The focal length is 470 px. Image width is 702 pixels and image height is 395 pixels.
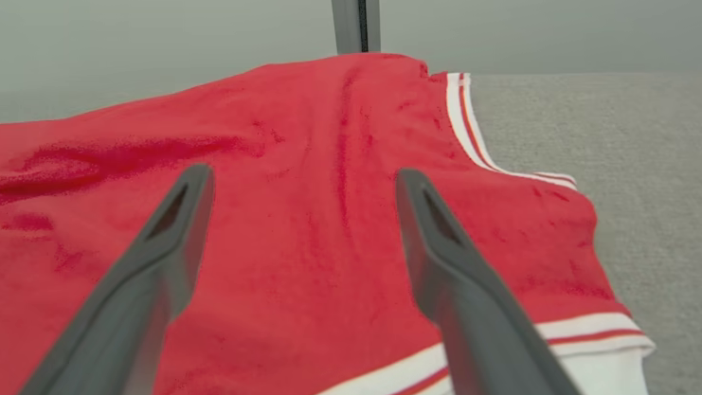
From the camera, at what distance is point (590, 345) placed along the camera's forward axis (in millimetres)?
185

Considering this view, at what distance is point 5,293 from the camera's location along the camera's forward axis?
0.209 metres

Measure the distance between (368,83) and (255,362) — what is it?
8.26 inches

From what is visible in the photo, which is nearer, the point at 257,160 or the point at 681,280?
the point at 681,280

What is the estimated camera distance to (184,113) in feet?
0.994

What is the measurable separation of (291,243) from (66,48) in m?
0.708

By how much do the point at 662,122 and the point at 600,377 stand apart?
0.197 metres

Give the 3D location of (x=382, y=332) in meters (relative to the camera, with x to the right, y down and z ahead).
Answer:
(0.012, 0.053, 0.191)

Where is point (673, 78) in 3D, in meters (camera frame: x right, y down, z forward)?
(0.237, -0.089, 0.352)

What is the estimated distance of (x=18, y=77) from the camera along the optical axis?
0.767m

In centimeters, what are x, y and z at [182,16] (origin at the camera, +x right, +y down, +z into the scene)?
(-24.9, -26.8, 64.5)

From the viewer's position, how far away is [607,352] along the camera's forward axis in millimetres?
186

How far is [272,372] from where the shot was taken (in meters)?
0.181

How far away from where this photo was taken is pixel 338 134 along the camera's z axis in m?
0.279

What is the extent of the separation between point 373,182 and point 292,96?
10.6 cm

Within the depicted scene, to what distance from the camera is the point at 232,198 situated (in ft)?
0.836

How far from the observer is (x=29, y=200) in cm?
25.6

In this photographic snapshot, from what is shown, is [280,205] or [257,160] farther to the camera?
[257,160]

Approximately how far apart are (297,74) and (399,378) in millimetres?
230

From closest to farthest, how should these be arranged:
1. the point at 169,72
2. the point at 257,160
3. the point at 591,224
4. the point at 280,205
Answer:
1. the point at 591,224
2. the point at 280,205
3. the point at 257,160
4. the point at 169,72

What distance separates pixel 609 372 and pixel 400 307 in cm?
7.8

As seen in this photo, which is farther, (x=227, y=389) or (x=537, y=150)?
(x=537, y=150)

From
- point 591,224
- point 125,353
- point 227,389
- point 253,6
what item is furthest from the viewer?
point 253,6
